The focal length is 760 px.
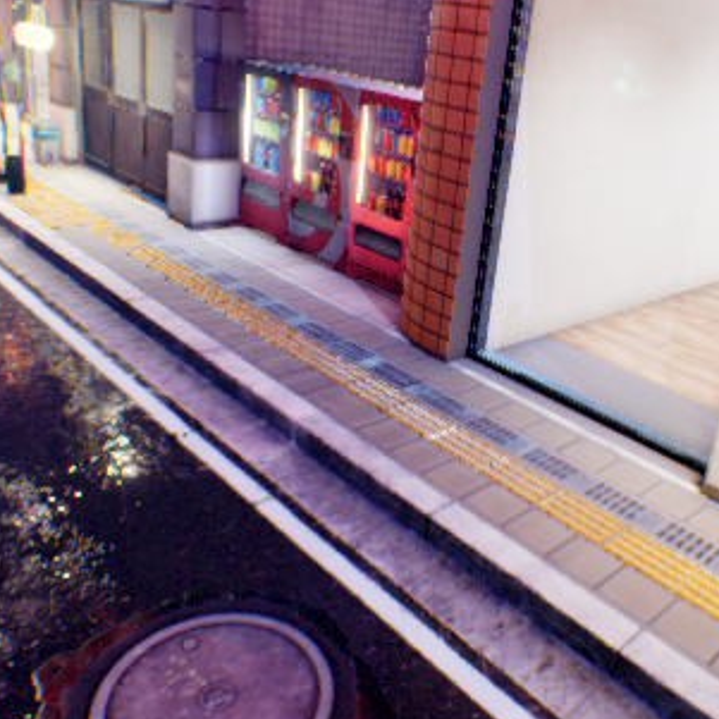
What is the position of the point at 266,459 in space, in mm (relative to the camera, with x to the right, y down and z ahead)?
(-603, 674, 5549)

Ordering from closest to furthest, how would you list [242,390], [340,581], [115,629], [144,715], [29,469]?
[144,715] < [115,629] < [340,581] < [29,469] < [242,390]

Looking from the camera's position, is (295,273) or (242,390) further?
(295,273)

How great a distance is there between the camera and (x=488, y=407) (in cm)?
602

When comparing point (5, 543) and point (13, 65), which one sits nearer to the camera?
point (5, 543)

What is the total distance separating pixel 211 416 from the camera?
606 cm

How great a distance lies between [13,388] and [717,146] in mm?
7768

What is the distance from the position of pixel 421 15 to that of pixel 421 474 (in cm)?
828

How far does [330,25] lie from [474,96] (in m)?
5.10

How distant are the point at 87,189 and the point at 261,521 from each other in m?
7.94

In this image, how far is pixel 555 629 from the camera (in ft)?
13.3

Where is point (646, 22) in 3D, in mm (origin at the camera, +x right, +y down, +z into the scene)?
(2752, -3237, 6782)

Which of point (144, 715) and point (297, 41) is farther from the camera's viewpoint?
point (297, 41)

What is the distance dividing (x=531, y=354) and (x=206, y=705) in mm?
4360

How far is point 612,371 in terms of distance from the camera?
6821 millimetres

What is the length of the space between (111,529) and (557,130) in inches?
186

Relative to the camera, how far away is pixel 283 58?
9.88 meters

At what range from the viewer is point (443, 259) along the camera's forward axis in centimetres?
647

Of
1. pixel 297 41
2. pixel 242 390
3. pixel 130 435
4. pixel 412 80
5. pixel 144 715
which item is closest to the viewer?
pixel 144 715

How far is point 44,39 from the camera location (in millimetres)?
9852

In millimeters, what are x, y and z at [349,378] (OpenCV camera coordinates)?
(-35, 132, 6316)

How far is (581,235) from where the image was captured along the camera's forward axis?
738 centimetres

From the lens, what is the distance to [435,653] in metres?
4.00
